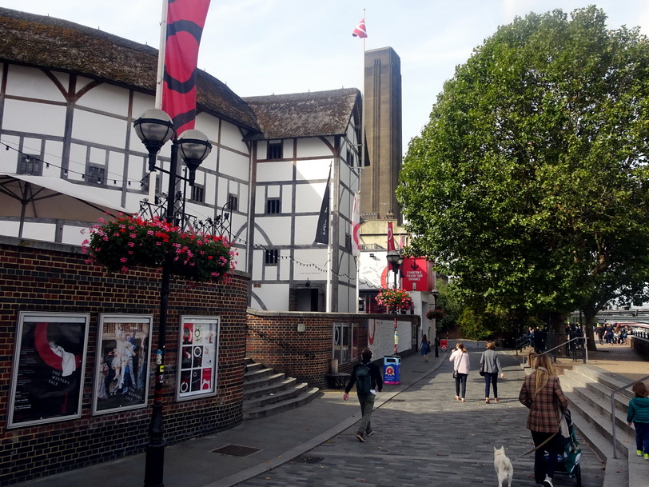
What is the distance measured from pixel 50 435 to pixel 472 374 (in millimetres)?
19032

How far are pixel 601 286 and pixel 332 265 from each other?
13.4 m

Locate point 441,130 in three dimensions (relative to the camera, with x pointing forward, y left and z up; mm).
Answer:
(21783, -4865, 4676)

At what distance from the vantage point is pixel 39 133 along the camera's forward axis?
18.9m

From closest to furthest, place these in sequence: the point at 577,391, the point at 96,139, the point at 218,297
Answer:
the point at 218,297 < the point at 577,391 < the point at 96,139

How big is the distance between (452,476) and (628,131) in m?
16.2

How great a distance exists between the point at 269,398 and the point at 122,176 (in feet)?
36.4

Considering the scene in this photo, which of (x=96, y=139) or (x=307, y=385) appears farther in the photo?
(x=96, y=139)

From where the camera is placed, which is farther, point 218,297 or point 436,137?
point 436,137

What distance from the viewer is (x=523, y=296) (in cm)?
2047

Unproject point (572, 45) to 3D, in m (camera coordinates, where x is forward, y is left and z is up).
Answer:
(20.99, -10.06, 8.00)

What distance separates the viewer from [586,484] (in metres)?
7.35

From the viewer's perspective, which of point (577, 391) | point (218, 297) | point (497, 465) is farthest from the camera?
point (577, 391)

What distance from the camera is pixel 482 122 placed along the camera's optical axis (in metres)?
20.7

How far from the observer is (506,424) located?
477 inches

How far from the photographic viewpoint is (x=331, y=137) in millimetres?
26073

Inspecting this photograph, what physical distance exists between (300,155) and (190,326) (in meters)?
17.0

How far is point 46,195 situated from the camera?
10623 millimetres

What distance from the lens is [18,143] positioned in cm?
1856

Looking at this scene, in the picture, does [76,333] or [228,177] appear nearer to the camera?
[76,333]

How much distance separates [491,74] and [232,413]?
17254 mm

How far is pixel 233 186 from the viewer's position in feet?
82.3

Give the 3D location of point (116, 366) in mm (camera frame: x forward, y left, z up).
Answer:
(8924, 3408, -2018)
